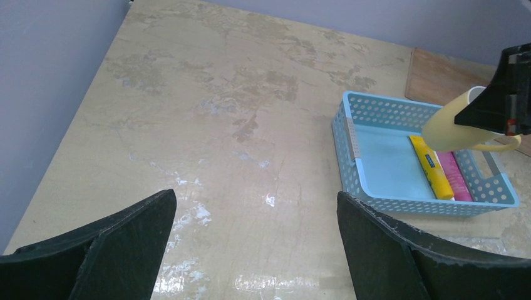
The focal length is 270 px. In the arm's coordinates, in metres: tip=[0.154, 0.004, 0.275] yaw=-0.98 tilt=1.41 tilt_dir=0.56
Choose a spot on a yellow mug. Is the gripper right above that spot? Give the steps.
Yellow mug: pixel (447, 137)
Spot straight below the gripper: (224, 272)
Error right in the image: about 0.314 m
Error up in the image: about 0.182 m
Image right, in the arm's axes = (cos(yaw), sin(yaw)) = (cos(-0.98), sin(-0.98)) = (0.557, -0.830)
Image up, in the arm's axes = (-sin(yaw), cos(yaw)) = (0.830, 0.557)
Move = error right * image right + error up * image up = 0.314 * (0.557, -0.830) + 0.182 * (0.830, 0.557) = (0.326, -0.159) m
Goal = tip + move = (0.154, 0.004) + (0.326, -0.159) = (0.480, -0.155) m
Distance to move = sqrt(0.326^2 + (-0.159)^2) = 0.363 m
Lined up (within 0.02 m)? 0.363 >= 0.02, so no
